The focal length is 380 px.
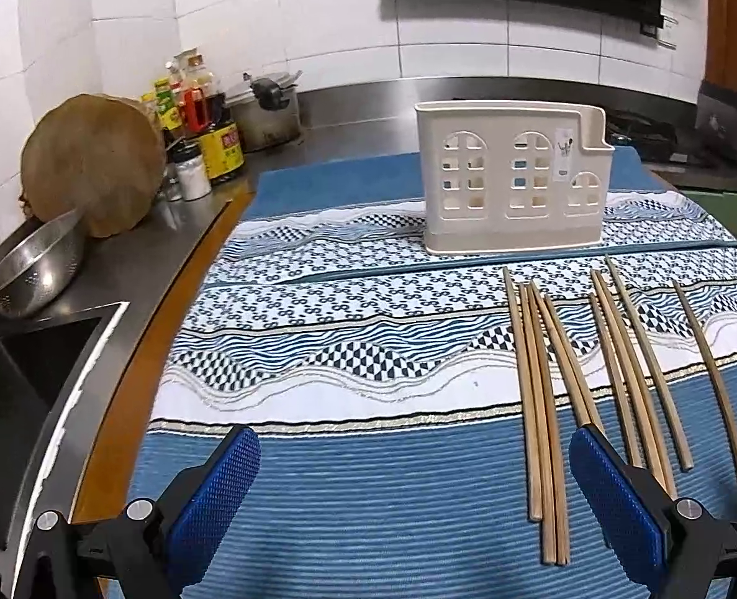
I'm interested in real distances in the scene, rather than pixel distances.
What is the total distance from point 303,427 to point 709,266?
45.1 cm

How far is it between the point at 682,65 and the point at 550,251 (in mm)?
1331

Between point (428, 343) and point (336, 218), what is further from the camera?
point (336, 218)

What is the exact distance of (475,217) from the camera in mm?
345

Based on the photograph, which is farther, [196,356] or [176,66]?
[176,66]

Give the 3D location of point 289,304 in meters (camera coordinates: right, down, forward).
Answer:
(-0.072, 0.004, 0.340)

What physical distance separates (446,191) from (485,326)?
5.08 inches

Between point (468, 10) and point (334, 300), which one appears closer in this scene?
point (334, 300)

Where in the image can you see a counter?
(92,392)

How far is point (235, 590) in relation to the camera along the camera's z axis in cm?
15.9

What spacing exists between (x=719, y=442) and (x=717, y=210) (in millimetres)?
863

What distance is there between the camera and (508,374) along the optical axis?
252mm

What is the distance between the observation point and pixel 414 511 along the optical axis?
0.188 meters

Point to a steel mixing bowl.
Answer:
(32, 278)

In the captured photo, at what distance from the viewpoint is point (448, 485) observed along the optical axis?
0.197 metres

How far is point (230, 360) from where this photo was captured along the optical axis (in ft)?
0.985

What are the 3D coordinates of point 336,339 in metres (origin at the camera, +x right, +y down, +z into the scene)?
(-0.026, 0.032, 0.307)

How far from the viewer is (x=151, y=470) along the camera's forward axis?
0.226 meters

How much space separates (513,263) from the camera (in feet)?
1.161

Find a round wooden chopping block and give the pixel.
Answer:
(91, 163)
